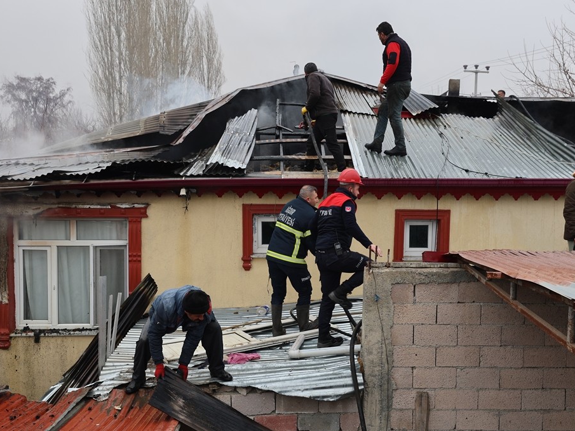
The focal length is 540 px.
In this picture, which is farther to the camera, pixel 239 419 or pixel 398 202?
pixel 398 202

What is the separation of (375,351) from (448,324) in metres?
0.74

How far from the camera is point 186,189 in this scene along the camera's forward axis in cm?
787

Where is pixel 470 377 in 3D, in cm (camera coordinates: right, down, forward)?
(173, 154, 496)

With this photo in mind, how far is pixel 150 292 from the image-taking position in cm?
791

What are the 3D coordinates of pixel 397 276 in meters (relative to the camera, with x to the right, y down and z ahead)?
(1.03, 0.57, 4.96)

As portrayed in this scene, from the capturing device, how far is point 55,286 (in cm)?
845

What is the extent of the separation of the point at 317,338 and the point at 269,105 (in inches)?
255

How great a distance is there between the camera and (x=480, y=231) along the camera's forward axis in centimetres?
798

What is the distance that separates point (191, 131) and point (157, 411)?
571 cm

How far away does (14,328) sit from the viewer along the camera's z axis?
331 inches

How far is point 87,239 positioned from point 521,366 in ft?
20.8

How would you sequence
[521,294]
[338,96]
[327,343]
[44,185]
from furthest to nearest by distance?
[338,96] > [44,185] > [327,343] > [521,294]

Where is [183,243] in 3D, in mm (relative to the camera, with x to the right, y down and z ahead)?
(-1555, 419, 8158)

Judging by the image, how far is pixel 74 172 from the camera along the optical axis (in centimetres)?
759

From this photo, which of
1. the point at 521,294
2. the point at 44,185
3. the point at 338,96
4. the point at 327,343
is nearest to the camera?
the point at 521,294

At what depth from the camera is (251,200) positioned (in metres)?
8.04

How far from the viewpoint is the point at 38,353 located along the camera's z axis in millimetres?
8339

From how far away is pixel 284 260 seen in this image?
5.99 metres

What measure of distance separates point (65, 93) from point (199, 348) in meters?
32.5

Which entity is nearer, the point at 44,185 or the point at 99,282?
the point at 99,282

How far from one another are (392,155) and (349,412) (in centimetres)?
458

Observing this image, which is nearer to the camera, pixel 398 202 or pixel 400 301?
pixel 400 301
